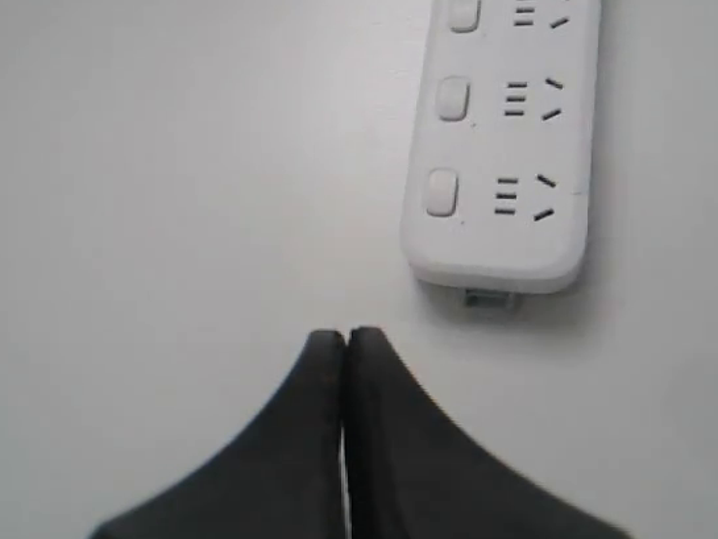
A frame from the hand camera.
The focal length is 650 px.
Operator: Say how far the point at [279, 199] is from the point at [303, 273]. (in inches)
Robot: roughly 1.6 inches
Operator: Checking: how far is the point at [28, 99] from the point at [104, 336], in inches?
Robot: roughly 6.6 inches
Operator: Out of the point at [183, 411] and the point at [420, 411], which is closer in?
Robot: the point at [420, 411]
